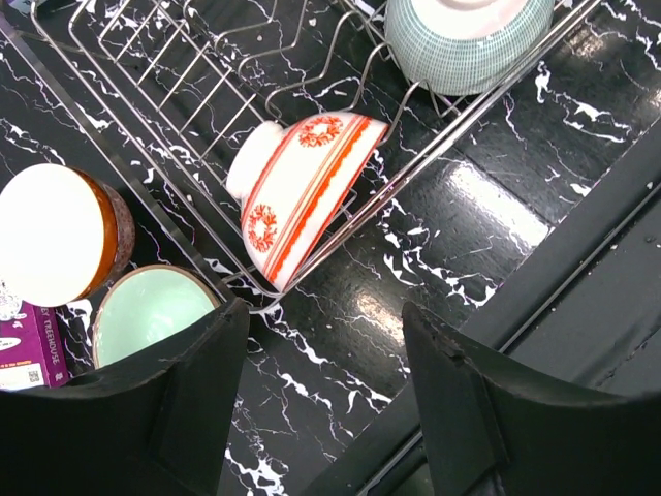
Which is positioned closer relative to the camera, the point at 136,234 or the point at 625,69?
the point at 625,69

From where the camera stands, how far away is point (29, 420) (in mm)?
45

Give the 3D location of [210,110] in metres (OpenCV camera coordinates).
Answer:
(-0.111, -0.129, 0.364)

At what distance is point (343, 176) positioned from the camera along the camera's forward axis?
183 millimetres

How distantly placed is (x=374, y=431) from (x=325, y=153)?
262 millimetres

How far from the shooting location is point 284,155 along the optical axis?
0.195 meters

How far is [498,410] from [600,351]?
0.290 meters

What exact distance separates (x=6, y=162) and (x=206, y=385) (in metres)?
0.475

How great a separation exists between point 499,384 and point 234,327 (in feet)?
0.268

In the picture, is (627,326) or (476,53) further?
(627,326)

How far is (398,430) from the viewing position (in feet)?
1.145

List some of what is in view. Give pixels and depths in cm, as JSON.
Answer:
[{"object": "red floral bowl", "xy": [300, 191], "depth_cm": 18.5}, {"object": "celadon bowl", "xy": [156, 315], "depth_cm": 33.7}]

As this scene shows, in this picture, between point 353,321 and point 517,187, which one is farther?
point 353,321

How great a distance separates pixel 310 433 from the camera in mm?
363

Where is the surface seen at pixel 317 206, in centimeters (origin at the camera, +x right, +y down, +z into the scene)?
(-0.7, -2.1, 18.3)

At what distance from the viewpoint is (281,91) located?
0.345 metres

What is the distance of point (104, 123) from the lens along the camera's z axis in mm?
393

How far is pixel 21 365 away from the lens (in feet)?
1.339
